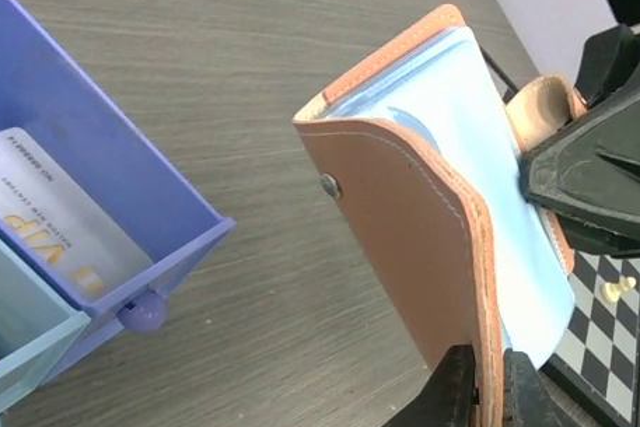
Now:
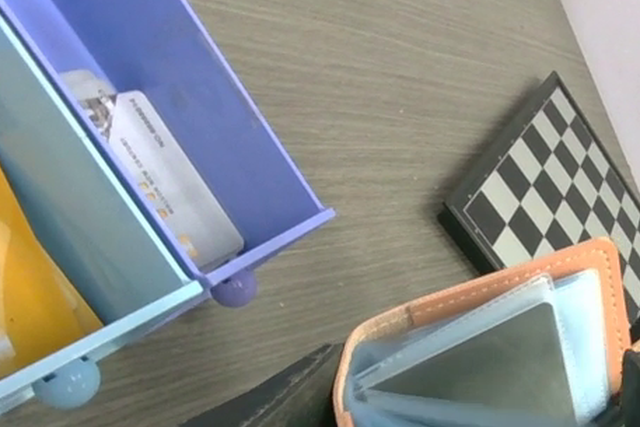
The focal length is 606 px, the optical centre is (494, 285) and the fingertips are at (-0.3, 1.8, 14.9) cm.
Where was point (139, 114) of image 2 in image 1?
[20, 150]
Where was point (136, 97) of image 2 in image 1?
[15, 133]
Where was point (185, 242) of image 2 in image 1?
[89, 274]
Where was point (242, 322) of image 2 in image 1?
[167, 346]
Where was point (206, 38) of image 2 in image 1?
[68, 61]
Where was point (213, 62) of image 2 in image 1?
[81, 85]
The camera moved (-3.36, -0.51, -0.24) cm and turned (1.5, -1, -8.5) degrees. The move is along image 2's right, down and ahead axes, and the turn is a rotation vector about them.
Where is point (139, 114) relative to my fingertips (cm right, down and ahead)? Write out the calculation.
Match in image 1: (20, 150)
Lens distortion: small
Corrected for the turn = (20, 150) rotated by (-1.5, 1, 8.5) degrees = (63, 102)
Disparity in x = 63 - 139 = -76 px
Pixels from centre = 63 - 494 = -431 px
Depth = (focal length * move right - pixels from centre * move ahead) / disparity = (606 * (-3.36) - (-431) * (-0.24)) / (-76) = (-2036.16 - 103.44) / (-76) = -2139.6 / (-76) = 28.2 cm
Right of the camera: about -16.7 cm
Down from the camera: about -8.1 cm
From the fingertips = (right, down, depth) - fingertips = (-16.7, -8.1, 28.2) - (-0.3, 1.8, 14.9) = (-16.4, -9.9, 13.3) cm
Between the fingers? no
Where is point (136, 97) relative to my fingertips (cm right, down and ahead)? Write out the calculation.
Match in image 1: (15, 133)
Lens distortion: small
Corrected for the turn = (15, 133) rotated by (-1.5, 1, 8.5) degrees = (61, 85)
Disparity in x = 61 - 136 = -75 px
Pixels from centre = 61 - 494 = -433 px
Depth = (focal length * move right - pixels from centre * move ahead) / disparity = (606 * (-3.36) - (-433) * (-0.24)) / (-75) = (-2036.16 - 103.92) / (-75) = -2140.08 / (-75) = 28.5 cm
Right of the camera: about -17.0 cm
Down from the camera: about -9.0 cm
From the fingertips = (right, down, depth) - fingertips = (-17.0, -9.0, 28.5) - (-0.3, 1.8, 14.9) = (-16.7, -10.8, 13.6) cm
Between the fingers? no
